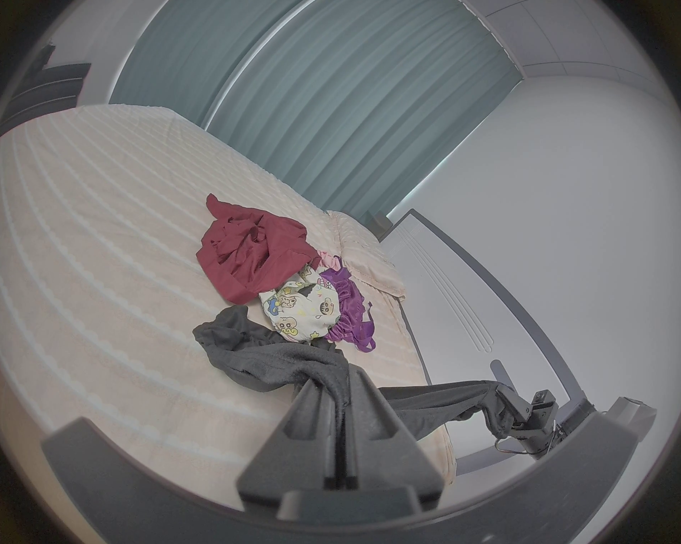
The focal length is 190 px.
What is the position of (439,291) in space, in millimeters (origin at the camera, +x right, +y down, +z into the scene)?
(462, 93, 802)

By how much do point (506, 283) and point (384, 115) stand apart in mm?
1463

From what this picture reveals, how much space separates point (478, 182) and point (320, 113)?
4.070 feet

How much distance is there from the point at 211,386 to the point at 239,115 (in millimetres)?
1788

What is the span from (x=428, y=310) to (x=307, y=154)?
1.433 metres

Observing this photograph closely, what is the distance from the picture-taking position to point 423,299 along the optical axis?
0.857 m

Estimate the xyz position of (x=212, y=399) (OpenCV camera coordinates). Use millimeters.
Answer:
(-192, 191, 208)

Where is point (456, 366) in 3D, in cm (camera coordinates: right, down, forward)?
(42.3, 34.6, 56.5)

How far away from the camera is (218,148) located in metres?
0.833

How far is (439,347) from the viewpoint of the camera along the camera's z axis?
2.172ft

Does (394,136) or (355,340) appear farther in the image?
(394,136)

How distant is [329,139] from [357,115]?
29.8 cm

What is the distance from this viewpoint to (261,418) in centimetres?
23.6

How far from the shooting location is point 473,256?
762mm

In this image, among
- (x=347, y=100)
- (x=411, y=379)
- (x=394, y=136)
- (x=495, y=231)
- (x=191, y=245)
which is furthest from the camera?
(x=394, y=136)

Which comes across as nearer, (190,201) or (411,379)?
(190,201)

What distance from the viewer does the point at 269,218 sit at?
524 millimetres

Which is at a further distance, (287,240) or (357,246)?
(357,246)

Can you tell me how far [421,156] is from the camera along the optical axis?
1.406 m

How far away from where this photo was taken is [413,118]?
1.201 meters

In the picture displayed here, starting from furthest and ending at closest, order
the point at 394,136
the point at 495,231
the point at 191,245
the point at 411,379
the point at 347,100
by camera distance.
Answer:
the point at 394,136 → the point at 347,100 → the point at 495,231 → the point at 411,379 → the point at 191,245

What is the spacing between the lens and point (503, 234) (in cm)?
67.4

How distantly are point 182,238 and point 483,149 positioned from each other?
179.7 centimetres
